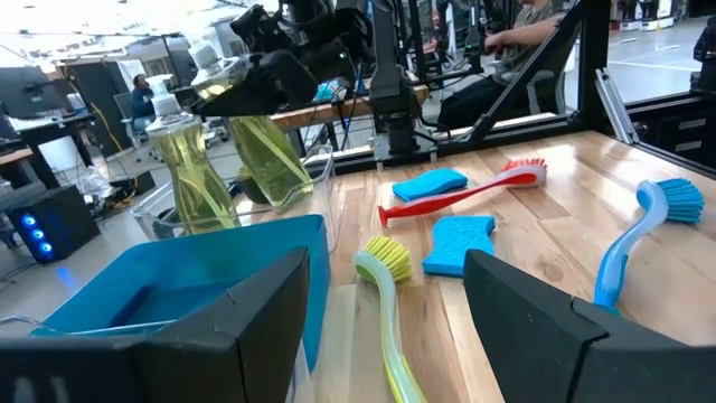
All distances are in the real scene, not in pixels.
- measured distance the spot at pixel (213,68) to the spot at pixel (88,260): 304.4 cm
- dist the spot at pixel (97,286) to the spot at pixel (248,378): 42.5 cm
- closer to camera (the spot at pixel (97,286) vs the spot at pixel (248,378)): the spot at pixel (248,378)
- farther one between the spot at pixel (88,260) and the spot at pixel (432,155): the spot at pixel (88,260)
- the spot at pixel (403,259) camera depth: 38.7 cm
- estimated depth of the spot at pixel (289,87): 38.9 cm
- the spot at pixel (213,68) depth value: 40.4 cm
